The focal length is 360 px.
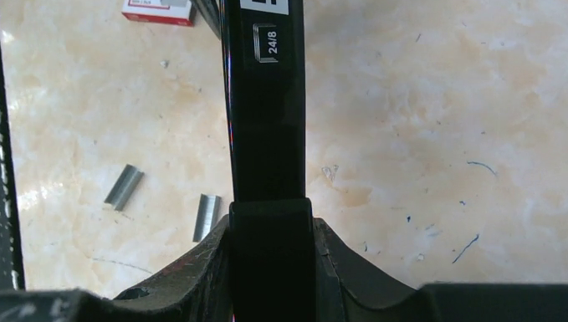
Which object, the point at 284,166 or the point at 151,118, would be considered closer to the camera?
the point at 284,166

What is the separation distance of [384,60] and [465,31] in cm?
6.0

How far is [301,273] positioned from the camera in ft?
0.377

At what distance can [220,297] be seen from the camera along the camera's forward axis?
0.321ft

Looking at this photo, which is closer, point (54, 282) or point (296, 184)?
point (296, 184)

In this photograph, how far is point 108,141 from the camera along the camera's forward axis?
0.308 meters

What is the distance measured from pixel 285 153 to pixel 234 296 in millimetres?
49

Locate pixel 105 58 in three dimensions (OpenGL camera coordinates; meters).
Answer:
(-0.161, 0.092, -0.330)

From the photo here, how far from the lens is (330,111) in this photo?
268 millimetres

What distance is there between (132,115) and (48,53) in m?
0.122

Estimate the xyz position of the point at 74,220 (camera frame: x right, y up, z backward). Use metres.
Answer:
(-0.174, -0.049, -0.297)

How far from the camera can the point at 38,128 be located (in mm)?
330

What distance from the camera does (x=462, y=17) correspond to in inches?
10.34

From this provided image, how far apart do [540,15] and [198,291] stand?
29.2 cm

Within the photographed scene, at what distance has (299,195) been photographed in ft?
0.388

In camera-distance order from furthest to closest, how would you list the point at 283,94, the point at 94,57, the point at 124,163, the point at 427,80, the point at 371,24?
the point at 94,57 > the point at 124,163 > the point at 371,24 > the point at 427,80 > the point at 283,94

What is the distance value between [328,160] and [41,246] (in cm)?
24.9

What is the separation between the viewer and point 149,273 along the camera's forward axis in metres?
0.271

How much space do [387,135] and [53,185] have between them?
0.281m

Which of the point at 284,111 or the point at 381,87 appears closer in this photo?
the point at 284,111

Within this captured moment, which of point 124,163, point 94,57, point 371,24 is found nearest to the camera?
point 371,24

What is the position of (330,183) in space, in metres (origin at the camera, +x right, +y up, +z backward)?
(0.033, -0.016, -0.255)

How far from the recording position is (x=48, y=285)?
288 mm
